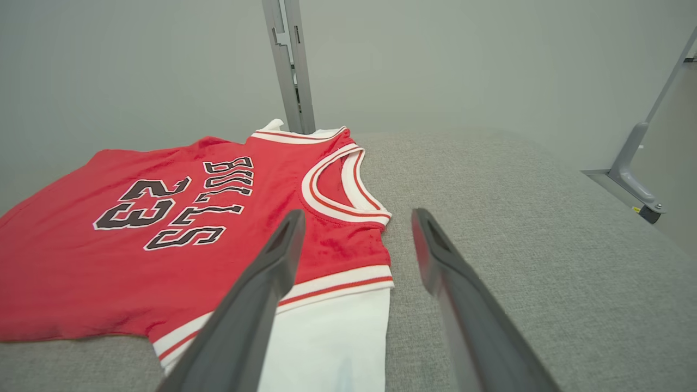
Input: depth from camera for point (614, 216)
Output: 0.256 m
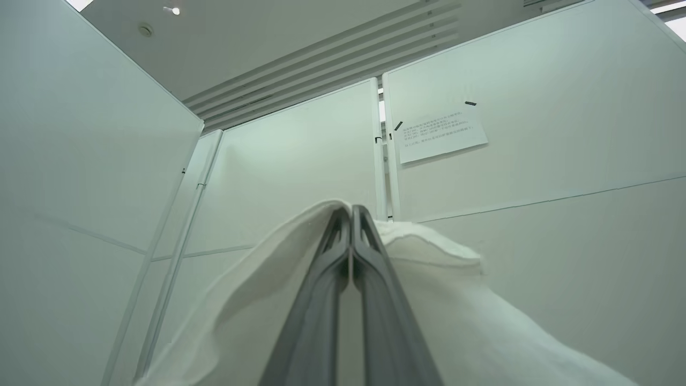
Input: depth from camera for point (532, 221)
Output: 0.524 m
